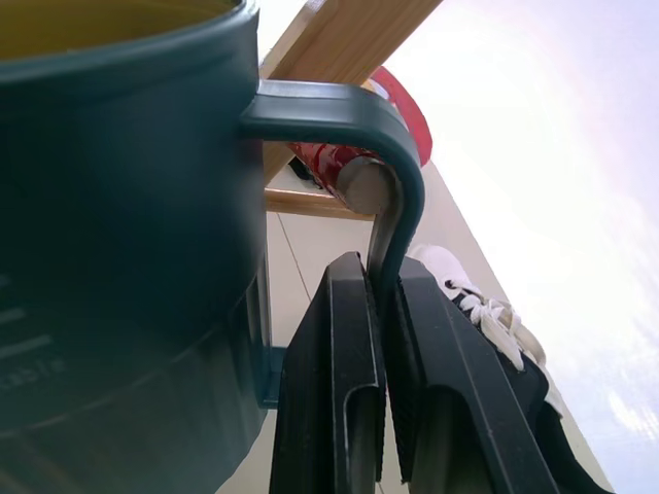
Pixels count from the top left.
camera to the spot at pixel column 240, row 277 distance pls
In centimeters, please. 7.2 centimetres
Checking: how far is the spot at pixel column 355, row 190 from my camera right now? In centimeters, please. 7.2 centimetres
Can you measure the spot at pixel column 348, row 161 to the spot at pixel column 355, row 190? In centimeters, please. 0.6 centimetres
